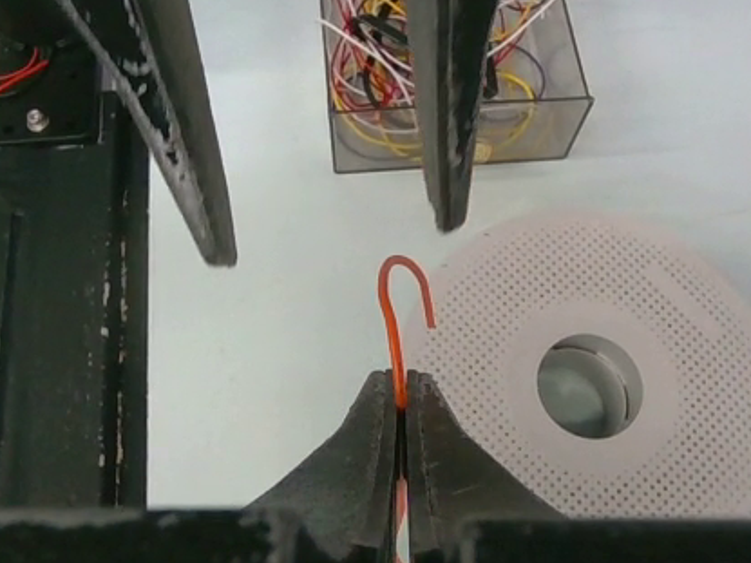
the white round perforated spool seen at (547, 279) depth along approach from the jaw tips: 0.169 metres
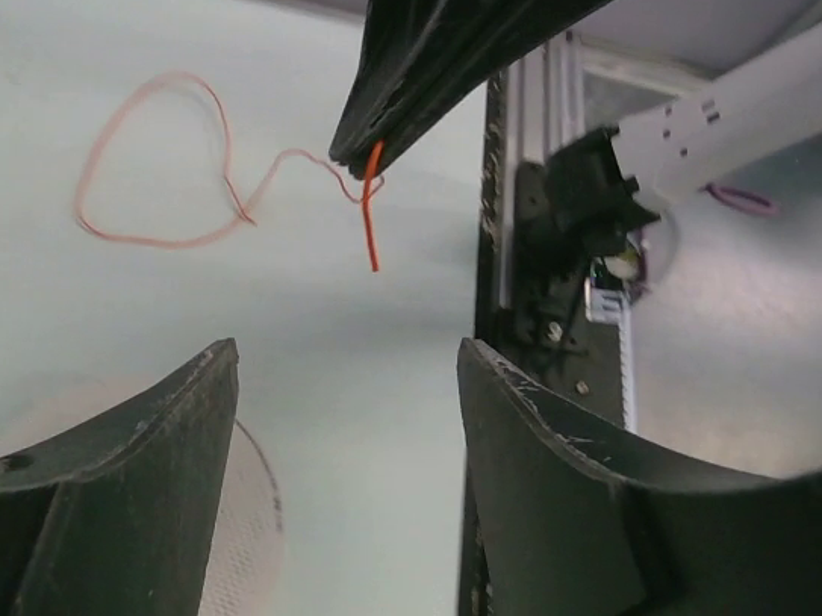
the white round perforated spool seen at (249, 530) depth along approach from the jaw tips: 0.036 metres
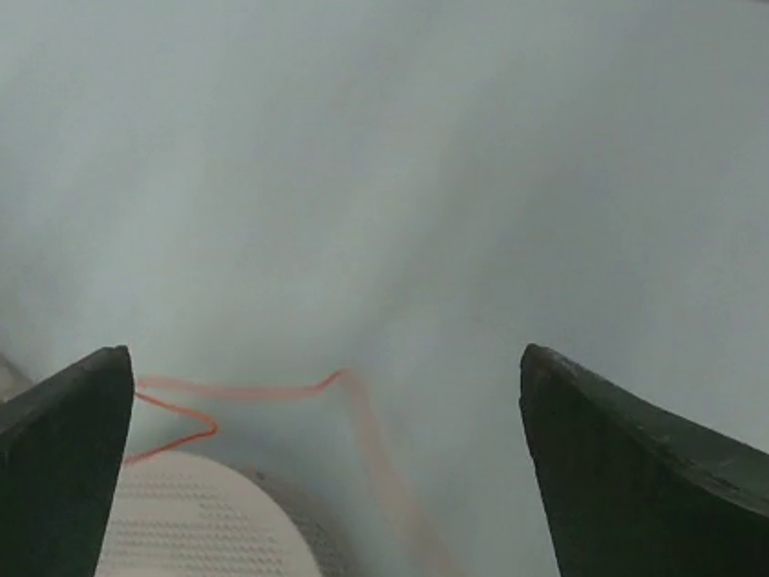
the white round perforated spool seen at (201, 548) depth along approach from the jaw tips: 0.032 metres
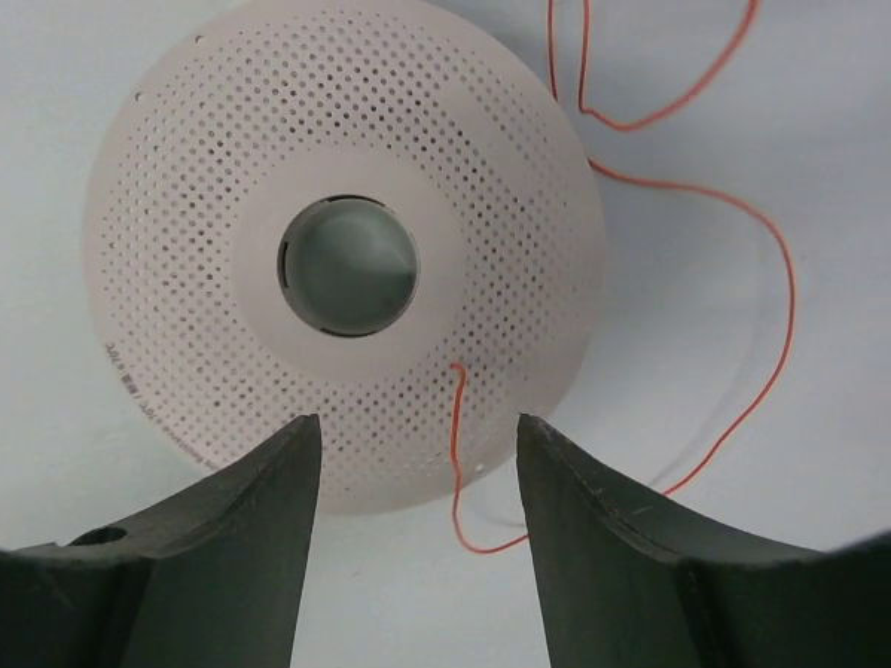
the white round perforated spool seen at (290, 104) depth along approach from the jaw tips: 0.126 metres
